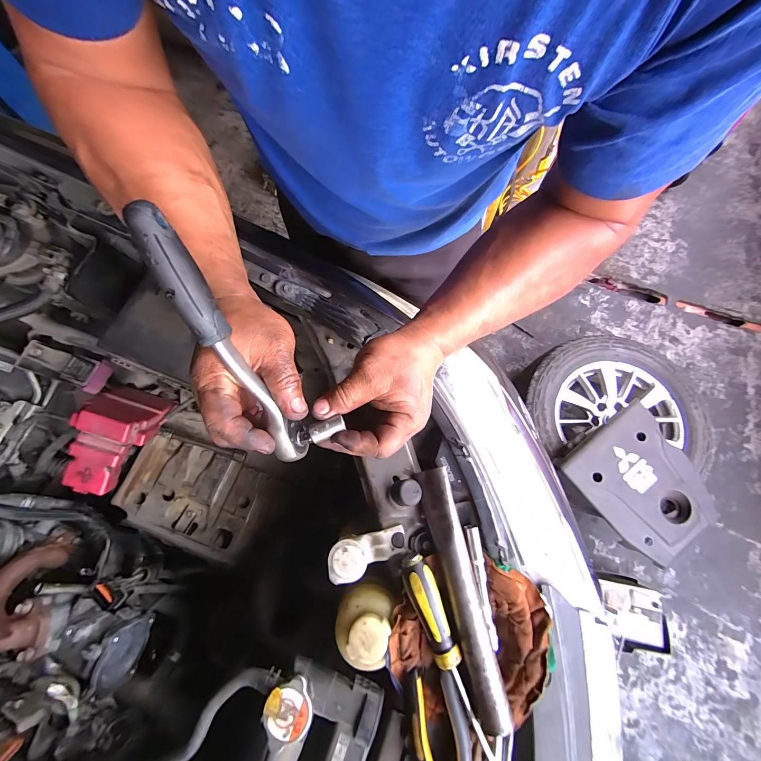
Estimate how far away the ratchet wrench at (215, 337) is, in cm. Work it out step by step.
Edge pixels: (132, 201), (294, 461)
Actual size parallel to the image plane: about 21.6 cm
Size in pixels = sqrt((294 - 132)^2 + (461 - 201)^2) = 306 px
Focal length: about 320 px
Distance from the camera = focal length * actual size / size in pixels = 320 * 21.6 / 306 = 22.6 cm
